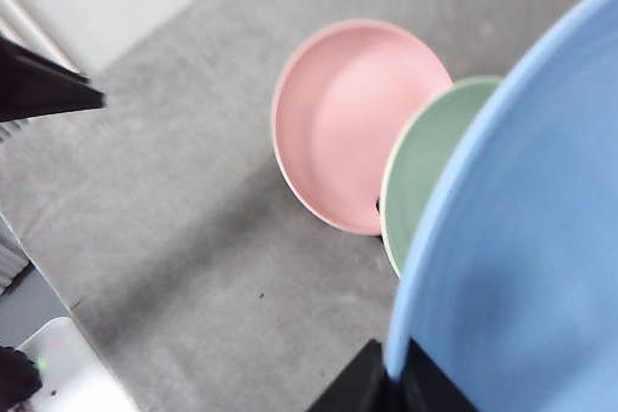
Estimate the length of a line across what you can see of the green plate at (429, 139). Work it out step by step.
Real span ≈ 13.9 cm
Edge pixels: (383, 237), (465, 79)
Span in the image = √((465 − 383)² + (237 − 79)²) = 178 px
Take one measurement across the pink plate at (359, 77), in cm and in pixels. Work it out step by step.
Real span ≈ 18.7 cm
Edge pixels: (305, 205), (391, 25)
Span in the image = √((391 − 305)² + (205 − 25)²) = 199 px
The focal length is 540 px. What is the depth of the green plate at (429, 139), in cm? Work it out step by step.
Distance = focal length × real span ÷ span in the image = 540 × 13.9 ÷ 178 = 42.2 cm
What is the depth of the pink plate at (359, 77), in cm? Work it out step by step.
Distance = focal length × real span ÷ span in the image = 540 × 18.7 ÷ 199 = 50.7 cm
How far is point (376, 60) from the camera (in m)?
0.532
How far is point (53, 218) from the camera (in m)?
0.668
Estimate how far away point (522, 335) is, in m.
0.159
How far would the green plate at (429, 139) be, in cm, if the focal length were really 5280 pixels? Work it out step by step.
Distance = focal length × real span ÷ span in the image = 5280 × 13.9 ÷ 178 = 412.3 cm
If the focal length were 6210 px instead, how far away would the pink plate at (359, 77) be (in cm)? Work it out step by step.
Distance = focal length × real span ÷ span in the image = 6210 × 18.7 ÷ 199 = 583.6 cm
